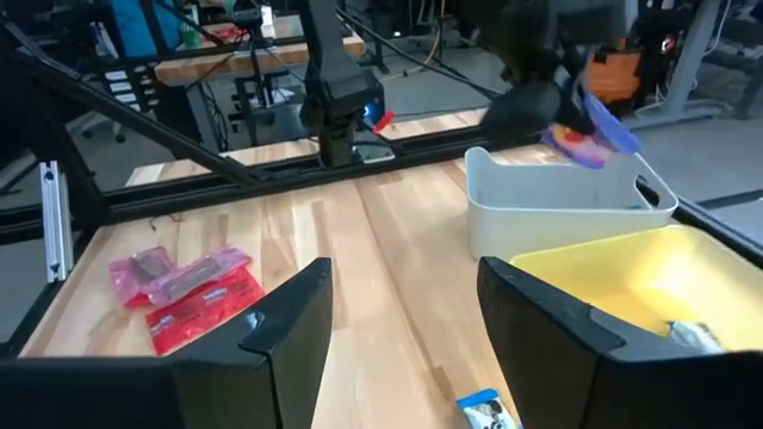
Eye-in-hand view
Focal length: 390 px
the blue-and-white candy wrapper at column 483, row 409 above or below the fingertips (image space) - below
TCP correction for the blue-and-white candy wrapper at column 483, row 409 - 6.6 cm right; 17.8 cm down
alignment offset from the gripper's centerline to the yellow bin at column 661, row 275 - 26.3 cm right; 13.3 cm down
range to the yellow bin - 37.3 cm
